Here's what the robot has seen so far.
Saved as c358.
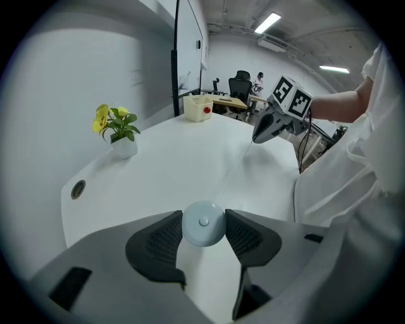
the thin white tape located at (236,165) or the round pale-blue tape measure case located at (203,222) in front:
the round pale-blue tape measure case
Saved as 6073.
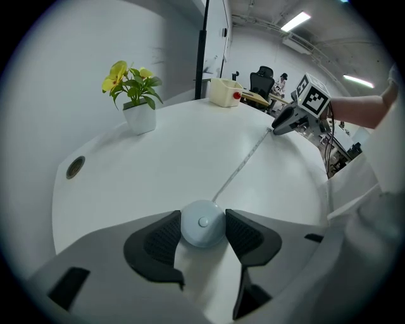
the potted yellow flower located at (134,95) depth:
14.5 cm
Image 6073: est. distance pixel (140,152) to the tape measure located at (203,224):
16.3 cm
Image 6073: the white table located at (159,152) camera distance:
16.6 cm
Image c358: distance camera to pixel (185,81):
55.9 cm
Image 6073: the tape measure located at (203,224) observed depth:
8.5 cm
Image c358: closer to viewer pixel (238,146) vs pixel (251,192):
pixel (251,192)
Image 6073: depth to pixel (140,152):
16.1 cm
